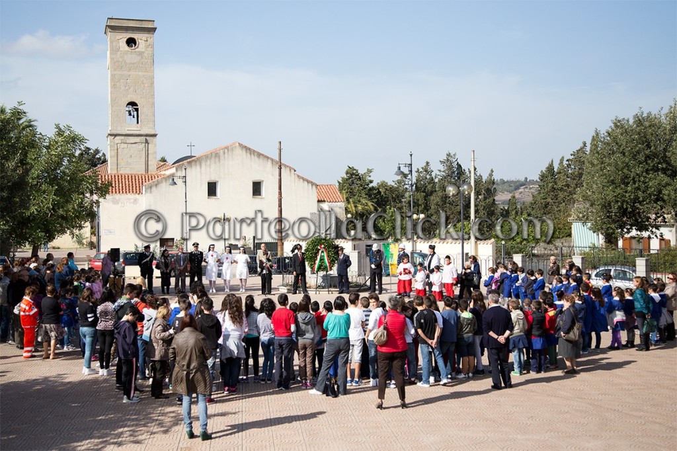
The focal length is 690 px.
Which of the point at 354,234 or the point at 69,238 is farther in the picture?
the point at 69,238

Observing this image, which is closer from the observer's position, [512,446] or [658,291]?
[512,446]

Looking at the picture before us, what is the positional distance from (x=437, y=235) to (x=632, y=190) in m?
22.3

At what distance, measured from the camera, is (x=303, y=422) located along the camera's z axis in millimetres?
9453

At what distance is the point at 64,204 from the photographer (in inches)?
1032

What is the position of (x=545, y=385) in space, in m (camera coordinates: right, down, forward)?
(3.52, 2.72, 11.74)

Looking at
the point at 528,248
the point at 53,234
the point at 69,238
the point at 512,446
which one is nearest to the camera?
the point at 512,446

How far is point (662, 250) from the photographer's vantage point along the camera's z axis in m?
26.1

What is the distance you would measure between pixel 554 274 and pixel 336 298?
763 centimetres

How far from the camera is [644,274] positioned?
2320 cm

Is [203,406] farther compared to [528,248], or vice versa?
[528,248]

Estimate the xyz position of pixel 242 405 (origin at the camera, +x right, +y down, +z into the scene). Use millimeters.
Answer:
(-1447, 2728, 10422)

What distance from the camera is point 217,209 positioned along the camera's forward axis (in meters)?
49.5

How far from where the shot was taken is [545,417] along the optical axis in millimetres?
9727

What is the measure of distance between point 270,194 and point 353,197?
13.5 meters

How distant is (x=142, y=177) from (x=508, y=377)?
42.6 metres

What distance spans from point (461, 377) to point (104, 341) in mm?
6189

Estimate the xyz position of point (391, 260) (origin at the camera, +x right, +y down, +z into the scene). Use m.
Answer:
(2.37, 1.57, 31.08)

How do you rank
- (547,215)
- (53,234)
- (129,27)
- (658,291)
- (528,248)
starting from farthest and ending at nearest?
(547,215), (129,27), (528,248), (53,234), (658,291)

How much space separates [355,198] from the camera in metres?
62.5

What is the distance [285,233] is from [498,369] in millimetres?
40097

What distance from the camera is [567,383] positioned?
11.9 metres

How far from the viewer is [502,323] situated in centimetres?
1121
